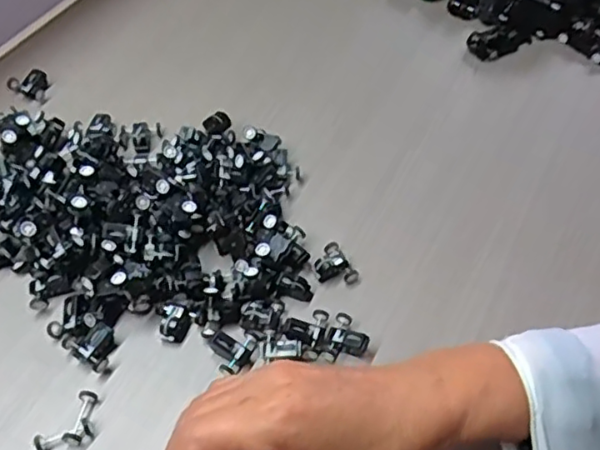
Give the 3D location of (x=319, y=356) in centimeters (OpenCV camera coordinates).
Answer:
(1.2, 8.3, 39.1)

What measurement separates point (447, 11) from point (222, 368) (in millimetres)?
435

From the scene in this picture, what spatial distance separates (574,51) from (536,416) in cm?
40.9

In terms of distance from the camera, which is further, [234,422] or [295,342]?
[295,342]

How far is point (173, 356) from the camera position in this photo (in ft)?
1.31

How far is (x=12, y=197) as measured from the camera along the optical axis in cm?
44.4

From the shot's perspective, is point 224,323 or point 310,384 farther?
point 224,323

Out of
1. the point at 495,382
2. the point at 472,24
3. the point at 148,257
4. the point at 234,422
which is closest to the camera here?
the point at 234,422

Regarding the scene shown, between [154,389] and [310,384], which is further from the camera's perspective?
[154,389]

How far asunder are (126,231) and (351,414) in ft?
0.71

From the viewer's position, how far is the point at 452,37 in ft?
2.06

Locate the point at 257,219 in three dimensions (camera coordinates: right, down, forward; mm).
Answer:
(-29, -3, 445)

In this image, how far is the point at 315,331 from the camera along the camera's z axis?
39.7cm

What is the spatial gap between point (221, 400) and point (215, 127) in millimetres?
276

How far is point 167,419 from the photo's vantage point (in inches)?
14.74

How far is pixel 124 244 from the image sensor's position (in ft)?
1.38

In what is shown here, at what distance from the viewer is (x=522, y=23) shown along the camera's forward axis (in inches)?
23.33

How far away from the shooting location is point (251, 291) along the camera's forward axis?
411mm

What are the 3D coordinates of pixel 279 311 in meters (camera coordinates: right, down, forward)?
(-0.013, 0.058, 0.413)

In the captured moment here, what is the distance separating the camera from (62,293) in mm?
419

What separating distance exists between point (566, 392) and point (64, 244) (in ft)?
1.05

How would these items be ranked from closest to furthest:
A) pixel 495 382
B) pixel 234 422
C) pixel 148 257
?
pixel 234 422
pixel 495 382
pixel 148 257
